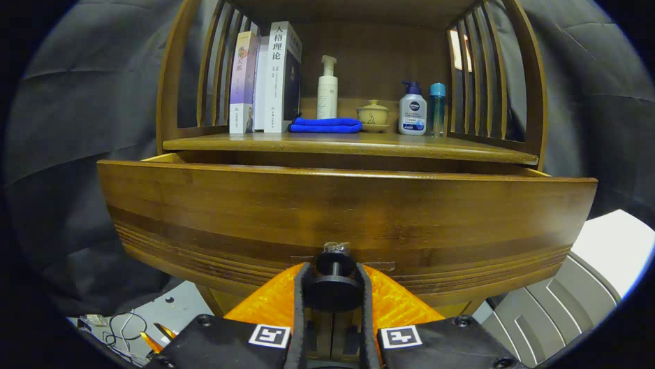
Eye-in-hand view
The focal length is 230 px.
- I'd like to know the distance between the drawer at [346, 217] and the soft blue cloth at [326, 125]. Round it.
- Best guess: 12in.
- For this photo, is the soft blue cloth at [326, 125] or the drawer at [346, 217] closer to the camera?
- The drawer, it seems.
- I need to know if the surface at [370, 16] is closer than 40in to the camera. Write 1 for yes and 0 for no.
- 1
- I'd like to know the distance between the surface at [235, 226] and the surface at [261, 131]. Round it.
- About 13in, straight-line.
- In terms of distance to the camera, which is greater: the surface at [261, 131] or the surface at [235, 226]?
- The surface at [261, 131] is deeper.
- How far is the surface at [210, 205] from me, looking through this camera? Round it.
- The surface at [210, 205] sits about 6in away.
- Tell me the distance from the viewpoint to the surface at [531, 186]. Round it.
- It's roughly 5in from the lens.
